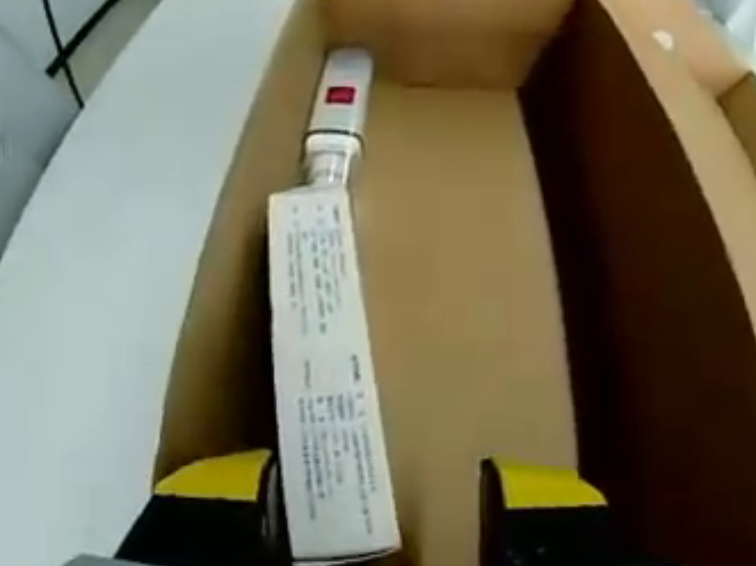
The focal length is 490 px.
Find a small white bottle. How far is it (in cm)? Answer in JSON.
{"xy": [341, 106], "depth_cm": 24.3}
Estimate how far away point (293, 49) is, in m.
0.205
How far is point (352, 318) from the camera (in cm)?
13.6
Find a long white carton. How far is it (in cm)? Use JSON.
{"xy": [330, 430], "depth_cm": 11.5}
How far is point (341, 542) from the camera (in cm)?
9.7
